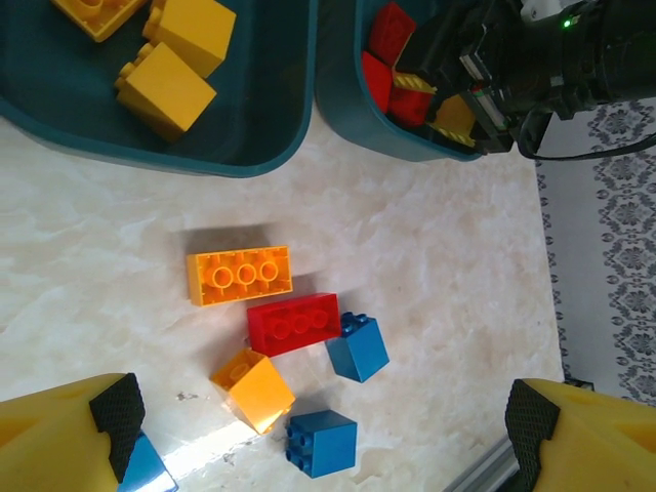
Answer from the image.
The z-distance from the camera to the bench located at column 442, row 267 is 0.405 m.
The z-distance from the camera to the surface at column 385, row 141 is 0.310 m.
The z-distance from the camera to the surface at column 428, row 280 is 0.392 m.
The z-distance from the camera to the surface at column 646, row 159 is 0.496 m.
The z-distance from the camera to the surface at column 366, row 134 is 0.307 m.
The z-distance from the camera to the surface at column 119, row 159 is 0.178 m.
